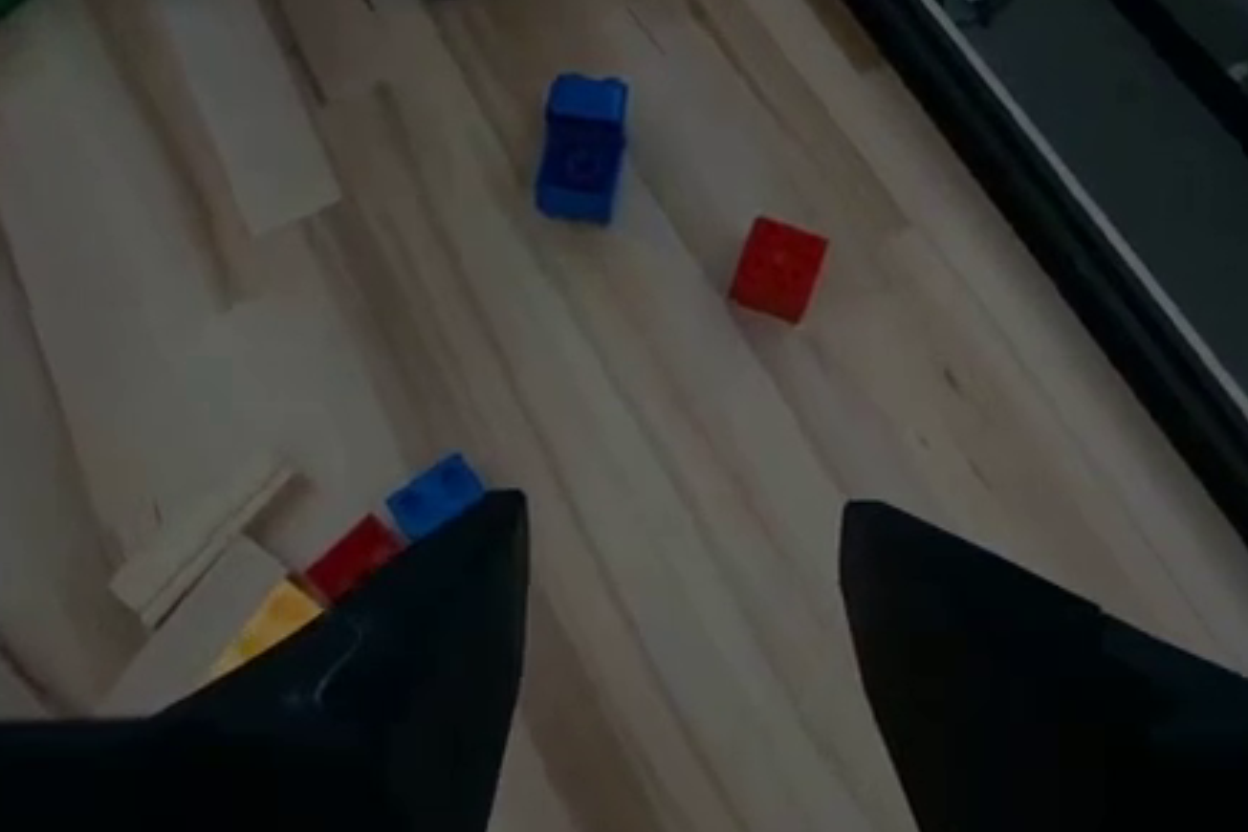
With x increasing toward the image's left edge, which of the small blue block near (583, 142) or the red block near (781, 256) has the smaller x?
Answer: the red block
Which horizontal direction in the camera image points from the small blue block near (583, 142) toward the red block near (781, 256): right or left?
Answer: right
